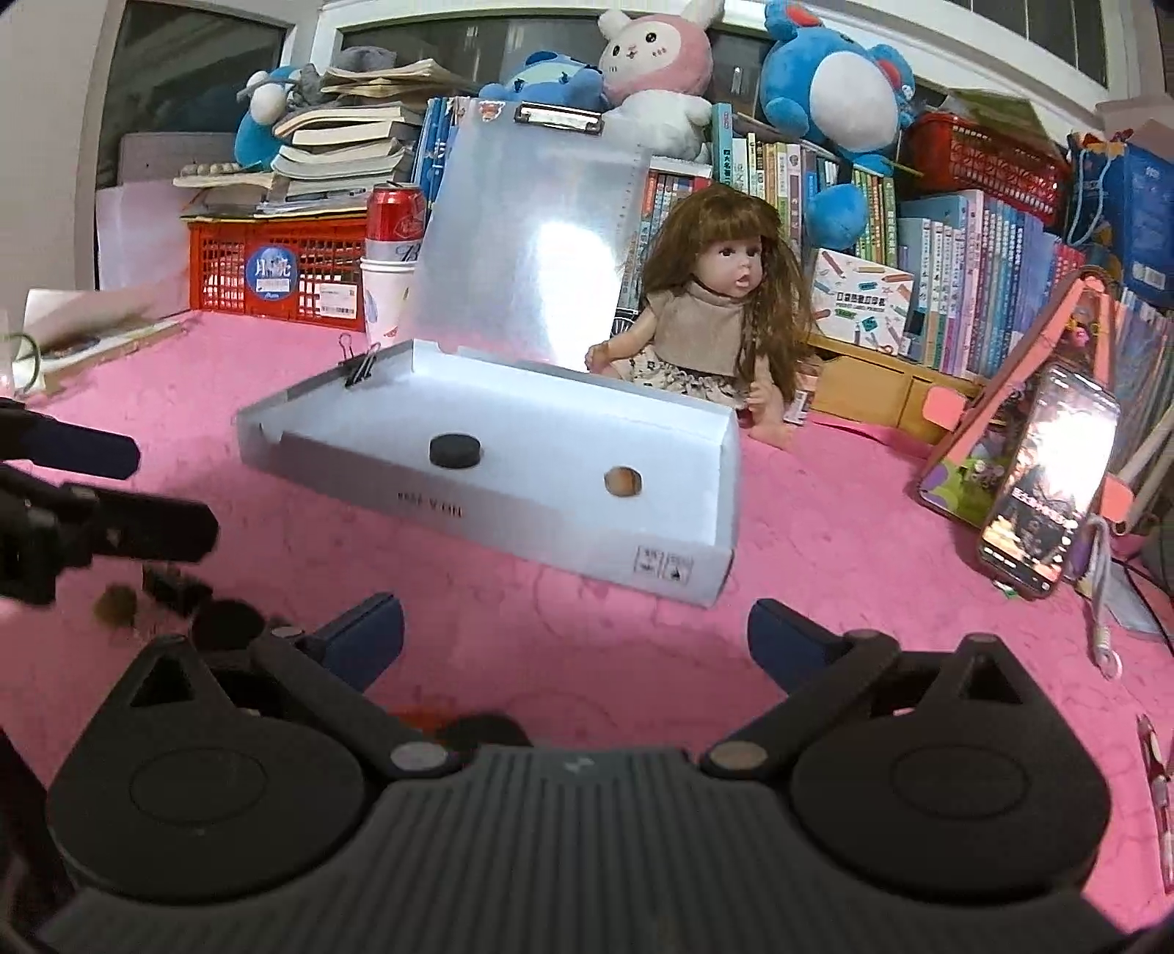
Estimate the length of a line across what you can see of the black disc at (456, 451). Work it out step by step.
Actual size ≈ 3.3 cm
Edges: (429, 451), (480, 451)
Apparent size = 480 - 429 = 51 px
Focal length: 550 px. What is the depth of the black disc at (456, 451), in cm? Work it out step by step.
Distance from the camera = focal length * actual size / apparent size = 550 * 3.3 / 51 = 35.6 cm
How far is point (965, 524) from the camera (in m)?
0.388
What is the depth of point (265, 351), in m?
0.516
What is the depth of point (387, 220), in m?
0.508
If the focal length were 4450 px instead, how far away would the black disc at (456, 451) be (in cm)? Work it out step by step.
Distance from the camera = focal length * actual size / apparent size = 4450 * 3.3 / 51 = 287.9 cm
